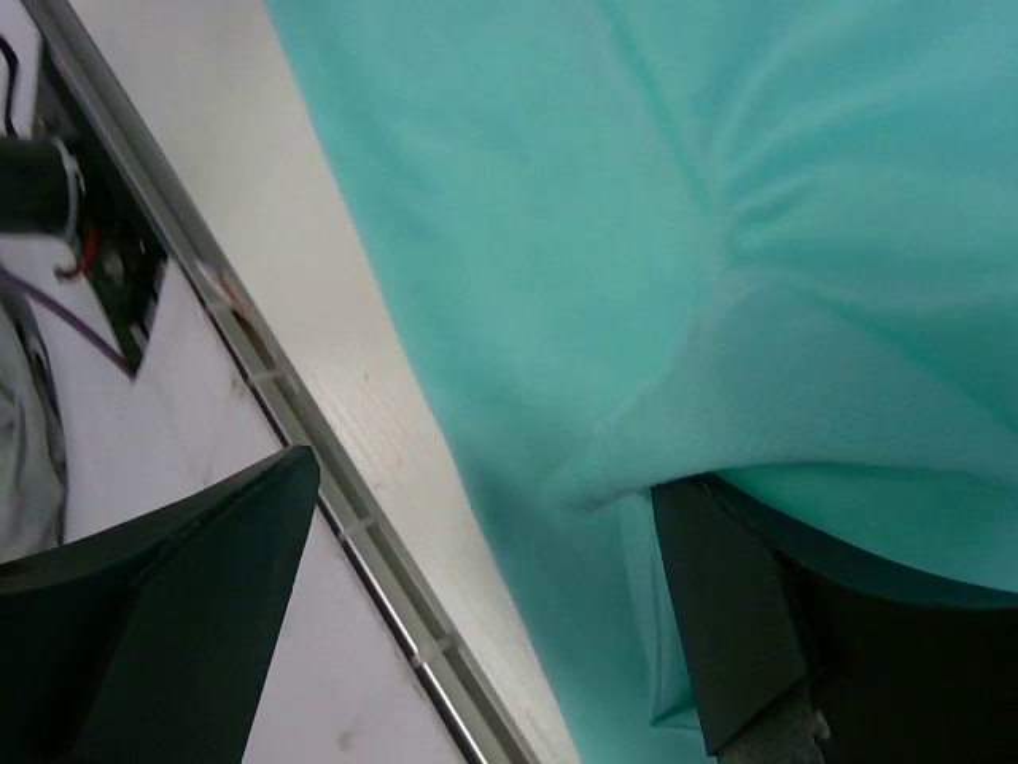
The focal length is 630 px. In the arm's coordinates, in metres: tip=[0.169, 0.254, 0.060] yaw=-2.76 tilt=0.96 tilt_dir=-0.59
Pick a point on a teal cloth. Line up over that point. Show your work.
Teal cloth: at (679, 237)
Going straight down, the gripper lands at: (589, 430)
Error right in the image: about 0.024 m
Error up in the image: about 0.055 m
Image right, in the arm's axes = (cos(yaw), sin(yaw)) = (cos(-2.76), sin(-2.76)) = (-0.928, -0.372)
Image up, in the arm's axes = (-sin(yaw), cos(yaw)) = (0.372, -0.928)
Move = error right * image right + error up * image up = 0.024 * (-0.928, -0.372) + 0.055 * (0.372, -0.928) = (-0.002, -0.060) m
New position = tip + move = (0.169, 0.254) + (-0.002, -0.060) = (0.167, 0.194) m
Distance to move = sqrt((-0.002)^2 + (-0.060)^2) = 0.060 m
Already lined up (within 0.02 m)? 0.060 >= 0.02, so no
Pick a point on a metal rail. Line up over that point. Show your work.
Metal rail: at (485, 732)
Going straight down, the gripper lands at: (589, 430)
Error right in the image: about -0.048 m
Error up in the image: about -0.128 m
Image right, in the arm's axes = (cos(yaw), sin(yaw)) = (cos(-2.76), sin(-2.76)) = (-0.928, -0.372)
Image up, in the arm's axes = (-sin(yaw), cos(yaw)) = (0.372, -0.928)
Move = error right * image right + error up * image up = -0.048 * (-0.928, -0.372) + (-0.128) * (0.372, -0.928) = (-0.003, 0.137) m
New position = tip + move = (0.169, 0.254) + (-0.003, 0.137) = (0.166, 0.391) m
Distance to move = sqrt((-0.003)^2 + 0.137^2) = 0.137 m
Already lined up (within 0.02 m)? 0.137 >= 0.02, so no
